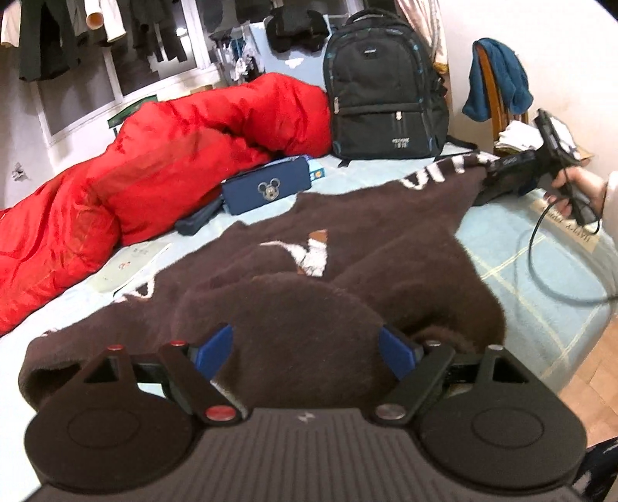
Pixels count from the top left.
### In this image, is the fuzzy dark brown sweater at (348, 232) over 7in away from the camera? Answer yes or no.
yes

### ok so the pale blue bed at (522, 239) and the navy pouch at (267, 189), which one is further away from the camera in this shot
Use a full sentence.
Depth comparison of the pale blue bed at (522, 239) and the navy pouch at (267, 189): the farther is the navy pouch.

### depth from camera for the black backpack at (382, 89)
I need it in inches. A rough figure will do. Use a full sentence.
The camera sees the black backpack at (382, 89) at a depth of 24in.

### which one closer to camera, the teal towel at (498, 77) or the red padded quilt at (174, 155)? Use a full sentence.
Between the teal towel at (498, 77) and the red padded quilt at (174, 155), the one more in the foreground is the red padded quilt.

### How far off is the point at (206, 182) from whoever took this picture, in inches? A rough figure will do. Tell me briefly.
From the lens, the point at (206, 182) is about 23in away.

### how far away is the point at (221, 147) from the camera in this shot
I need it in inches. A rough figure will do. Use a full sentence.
In camera coordinates, the point at (221, 147) has a depth of 23in.

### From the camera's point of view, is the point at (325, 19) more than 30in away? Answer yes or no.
yes

